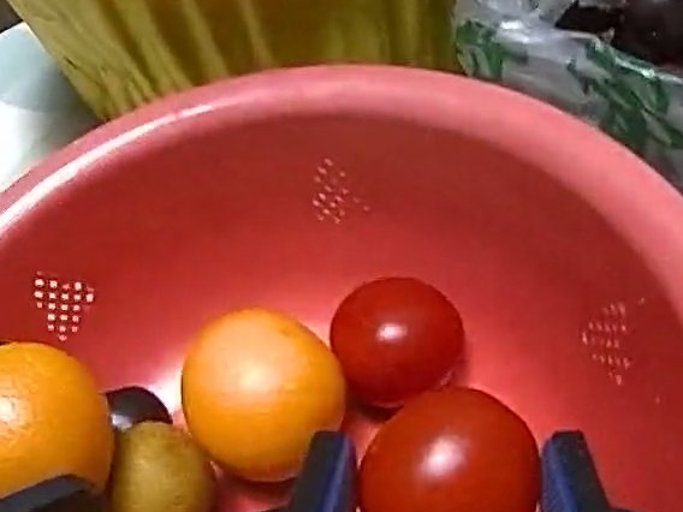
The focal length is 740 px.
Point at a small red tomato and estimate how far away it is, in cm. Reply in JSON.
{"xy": [392, 331], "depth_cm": 16.5}
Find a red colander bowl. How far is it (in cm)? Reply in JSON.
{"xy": [612, 320], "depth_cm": 15.1}
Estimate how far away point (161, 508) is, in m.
0.140
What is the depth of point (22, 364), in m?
0.123
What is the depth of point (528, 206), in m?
0.162
